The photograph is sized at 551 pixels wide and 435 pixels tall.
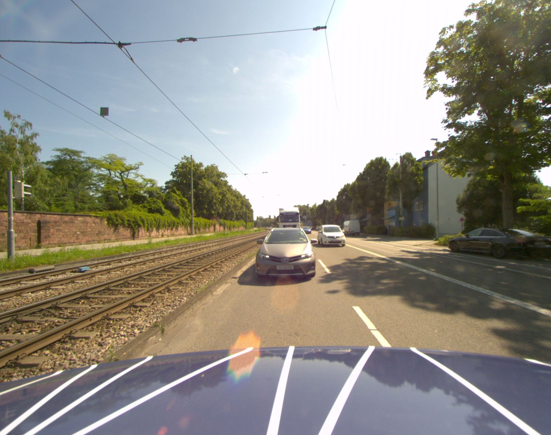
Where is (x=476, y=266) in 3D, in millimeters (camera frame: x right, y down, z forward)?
(8002, 1950, 8706)

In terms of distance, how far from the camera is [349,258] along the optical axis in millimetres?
11189

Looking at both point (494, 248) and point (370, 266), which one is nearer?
point (370, 266)

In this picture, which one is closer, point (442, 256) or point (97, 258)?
point (97, 258)

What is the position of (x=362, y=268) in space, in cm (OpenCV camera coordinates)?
(327, 190, 847)

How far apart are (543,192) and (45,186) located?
152 ft

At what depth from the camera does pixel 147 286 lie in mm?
7020

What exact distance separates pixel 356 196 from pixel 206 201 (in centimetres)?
3165

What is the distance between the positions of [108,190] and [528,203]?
50.8m

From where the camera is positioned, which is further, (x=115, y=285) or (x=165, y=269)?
(x=165, y=269)

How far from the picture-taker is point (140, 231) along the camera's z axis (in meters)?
23.1

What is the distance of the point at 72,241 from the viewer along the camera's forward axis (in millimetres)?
16506

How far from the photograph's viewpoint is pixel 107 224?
63.6 feet

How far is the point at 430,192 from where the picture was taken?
2963 centimetres

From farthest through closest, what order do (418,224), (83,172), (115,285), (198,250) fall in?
(83,172) → (418,224) → (198,250) → (115,285)

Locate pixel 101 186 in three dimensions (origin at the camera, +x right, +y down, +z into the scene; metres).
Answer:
(-27.98, -4.99, 40.87)

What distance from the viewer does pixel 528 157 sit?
12.9m

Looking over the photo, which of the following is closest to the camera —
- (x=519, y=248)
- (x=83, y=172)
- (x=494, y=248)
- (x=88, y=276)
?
(x=88, y=276)

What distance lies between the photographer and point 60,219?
1575 centimetres

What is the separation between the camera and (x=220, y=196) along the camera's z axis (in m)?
51.6

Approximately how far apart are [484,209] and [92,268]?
25.8 meters

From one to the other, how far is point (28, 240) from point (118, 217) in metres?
6.55

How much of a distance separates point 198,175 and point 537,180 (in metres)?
51.5
